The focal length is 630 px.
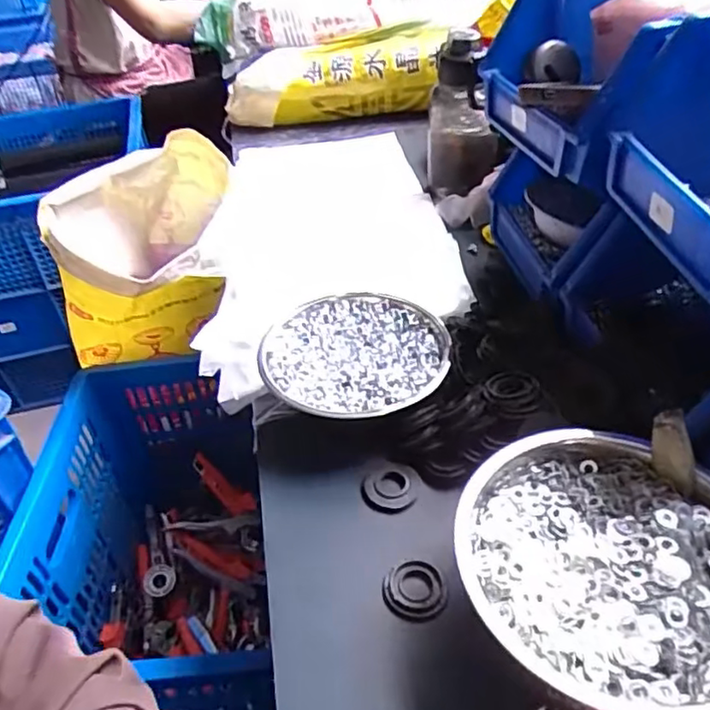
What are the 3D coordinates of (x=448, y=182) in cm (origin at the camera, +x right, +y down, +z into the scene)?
(14.2, -26.1, 94.8)

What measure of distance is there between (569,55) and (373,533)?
1.652 feet

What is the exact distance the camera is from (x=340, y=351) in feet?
1.91

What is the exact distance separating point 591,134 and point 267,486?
1.273ft

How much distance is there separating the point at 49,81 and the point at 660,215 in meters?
2.08

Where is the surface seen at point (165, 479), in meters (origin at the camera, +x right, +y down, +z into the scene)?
(-0.338, 0.222, 1.117)

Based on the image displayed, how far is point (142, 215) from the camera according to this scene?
105.4 cm

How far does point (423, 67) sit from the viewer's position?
3.610ft

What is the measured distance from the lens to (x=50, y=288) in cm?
127.5

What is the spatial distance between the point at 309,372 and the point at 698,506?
0.32m

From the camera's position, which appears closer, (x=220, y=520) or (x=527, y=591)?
(x=527, y=591)

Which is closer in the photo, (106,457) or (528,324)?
(528,324)

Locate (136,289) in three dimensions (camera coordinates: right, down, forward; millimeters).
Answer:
(-277, -83, 795)

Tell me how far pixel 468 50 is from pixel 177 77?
123.0 cm

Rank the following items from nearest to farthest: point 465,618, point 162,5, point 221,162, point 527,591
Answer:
point 527,591
point 465,618
point 221,162
point 162,5

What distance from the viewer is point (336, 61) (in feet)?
3.64

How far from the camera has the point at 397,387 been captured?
1.740 feet

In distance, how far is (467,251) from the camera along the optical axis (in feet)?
2.60

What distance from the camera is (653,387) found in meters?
0.48

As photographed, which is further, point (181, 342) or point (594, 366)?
point (181, 342)

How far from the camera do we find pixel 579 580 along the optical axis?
37.1cm

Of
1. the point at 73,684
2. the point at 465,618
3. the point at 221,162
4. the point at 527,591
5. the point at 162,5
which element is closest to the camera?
the point at 73,684

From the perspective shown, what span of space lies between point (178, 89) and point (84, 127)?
0.882ft
